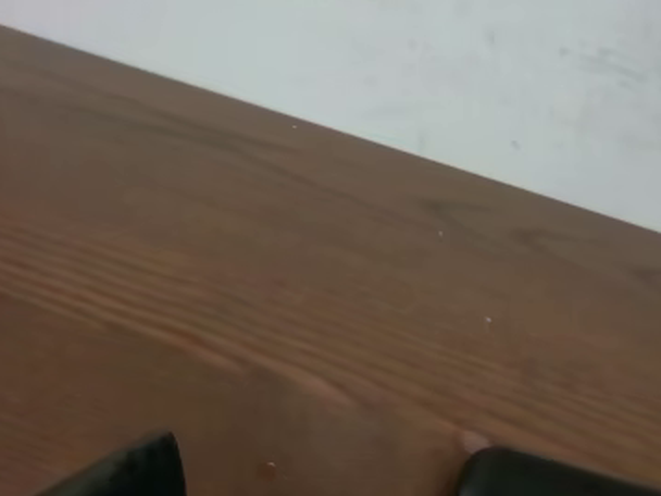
<question>what is distance of the spot at (150, 452) to the camera
Answer in cm. Tell me briefly.</question>
<answer>The camera is 9.1 cm from the spot at (150, 452).</answer>
<question>Is the spot at (132, 258) or is the spot at (234, 493) the farther one from the camera? Tell me briefly.</question>
<answer>The spot at (132, 258), by depth.</answer>
<question>Checking: how far is the spot at (567, 163) from my camera right now? Answer in cm. Tell me briefly.</question>
<answer>It's about 56.4 cm away.</answer>
<question>Depth to the spot at (349, 180), please. Answer in cm. Tell me briefly.</question>
<answer>The depth is 52.8 cm.</answer>
